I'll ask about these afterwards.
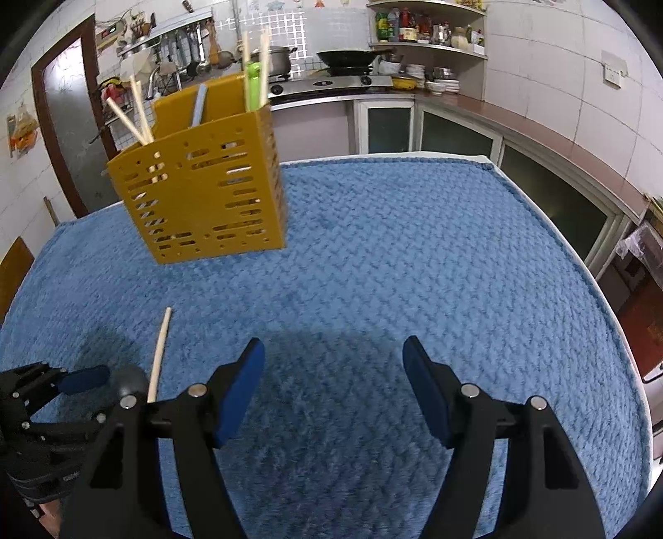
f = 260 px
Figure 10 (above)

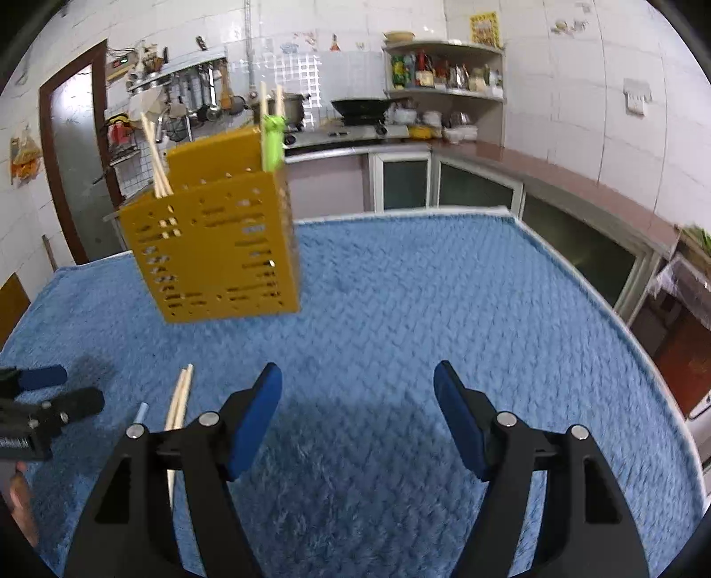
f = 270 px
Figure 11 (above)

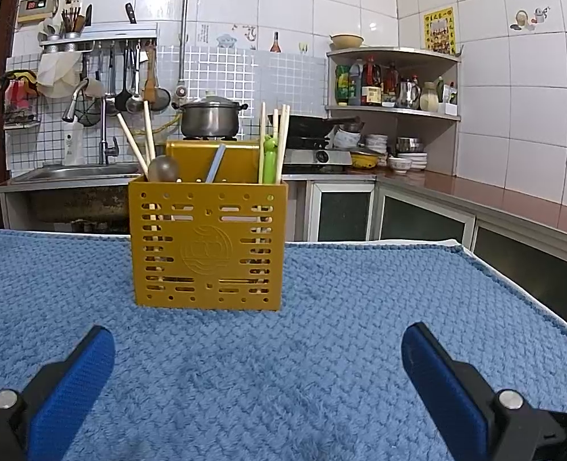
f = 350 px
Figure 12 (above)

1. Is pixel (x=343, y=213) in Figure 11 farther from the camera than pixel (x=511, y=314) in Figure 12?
Yep.
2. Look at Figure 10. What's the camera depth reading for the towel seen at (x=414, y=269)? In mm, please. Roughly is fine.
~211 millimetres.
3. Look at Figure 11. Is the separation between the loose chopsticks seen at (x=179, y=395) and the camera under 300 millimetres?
Yep.
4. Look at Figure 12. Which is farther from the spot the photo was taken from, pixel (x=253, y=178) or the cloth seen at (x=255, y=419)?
Pixel (x=253, y=178).
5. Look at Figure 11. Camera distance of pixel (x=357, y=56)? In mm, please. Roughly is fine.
~1211 millimetres.
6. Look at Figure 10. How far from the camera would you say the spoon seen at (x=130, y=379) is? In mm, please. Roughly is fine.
~137 millimetres.
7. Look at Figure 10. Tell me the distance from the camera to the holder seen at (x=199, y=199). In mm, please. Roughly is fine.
~192 millimetres.
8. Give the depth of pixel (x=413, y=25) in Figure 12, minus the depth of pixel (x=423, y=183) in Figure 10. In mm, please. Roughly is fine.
1473 millimetres.
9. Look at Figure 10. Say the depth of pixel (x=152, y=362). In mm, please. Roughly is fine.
~159 millimetres.
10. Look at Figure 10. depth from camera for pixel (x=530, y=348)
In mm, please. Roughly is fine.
~148 millimetres.
